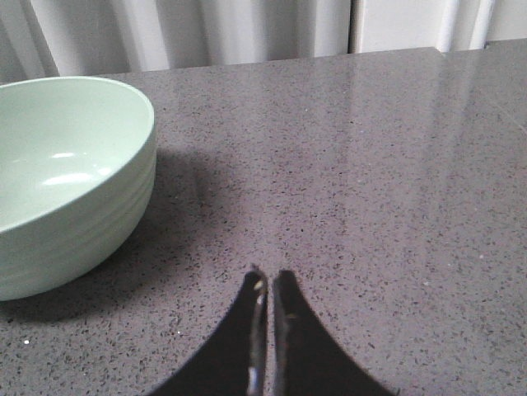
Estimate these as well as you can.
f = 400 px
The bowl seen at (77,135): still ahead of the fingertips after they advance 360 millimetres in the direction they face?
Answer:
Nope
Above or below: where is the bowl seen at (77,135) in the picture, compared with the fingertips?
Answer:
Above
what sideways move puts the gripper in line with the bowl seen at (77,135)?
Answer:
0.162 metres left
